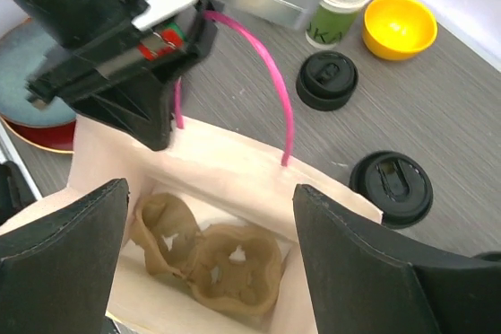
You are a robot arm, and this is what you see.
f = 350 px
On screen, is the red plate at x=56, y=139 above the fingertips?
yes

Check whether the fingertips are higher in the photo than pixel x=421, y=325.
yes

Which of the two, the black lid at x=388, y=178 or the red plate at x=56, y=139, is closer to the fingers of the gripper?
the black lid

